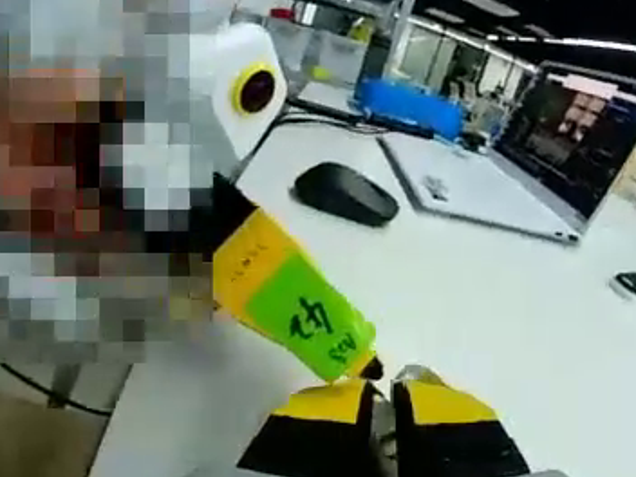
Assess if the spot at pixel (580,385) is at a larger distance from the camera than the spot at pixel (320,205).
no
What depth would a depth sensor at the camera report for the spot at pixel (535,340)? No need to be exact.
around 240 mm
Compute the depth of the spot at pixel (459,403) in camera coordinates. No need to be exact.
around 88 mm
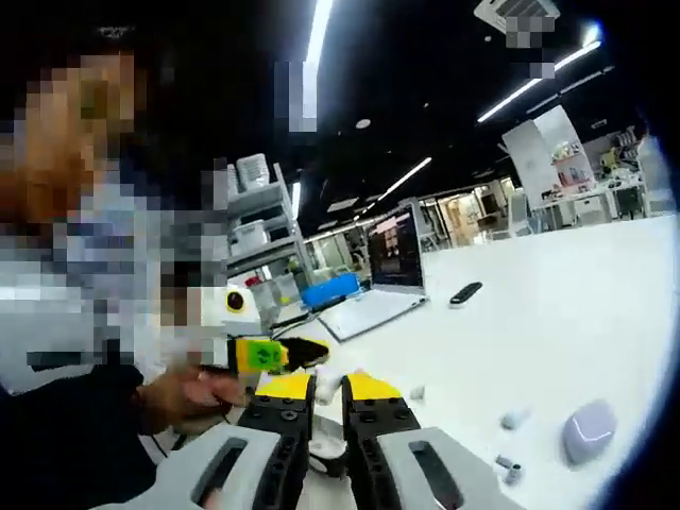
Assess if the spot at pixel (422,369) is at a larger distance from the camera than the spot at pixel (368,135).
no
What depth would a depth sensor at the camera report for the spot at pixel (298,404)? No need to be exact.
around 74 mm
Compute the depth of the spot at pixel (322,167) in camera coordinates. No need to be exact.
around 3744 mm
